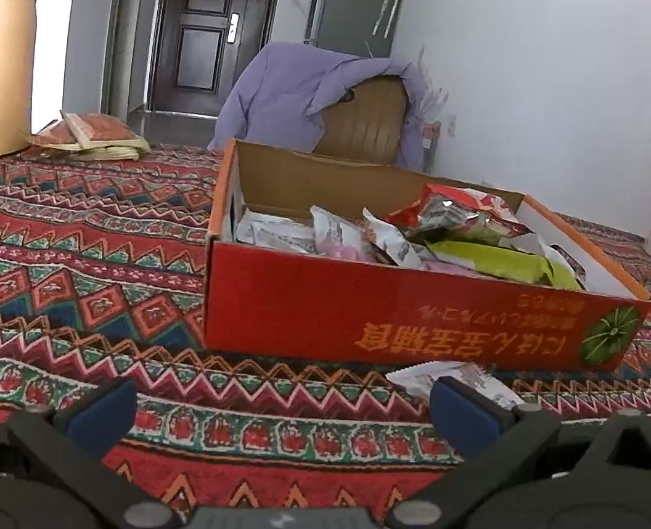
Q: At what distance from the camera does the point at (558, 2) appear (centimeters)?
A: 118.6 centimeters
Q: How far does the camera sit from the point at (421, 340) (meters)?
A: 0.268 meters
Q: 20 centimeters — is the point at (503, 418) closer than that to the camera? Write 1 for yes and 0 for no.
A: 1
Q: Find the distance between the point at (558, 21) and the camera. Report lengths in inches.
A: 47.1 inches
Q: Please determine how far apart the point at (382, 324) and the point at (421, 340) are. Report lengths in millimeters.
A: 30 millimeters
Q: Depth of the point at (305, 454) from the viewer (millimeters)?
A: 204 millimeters
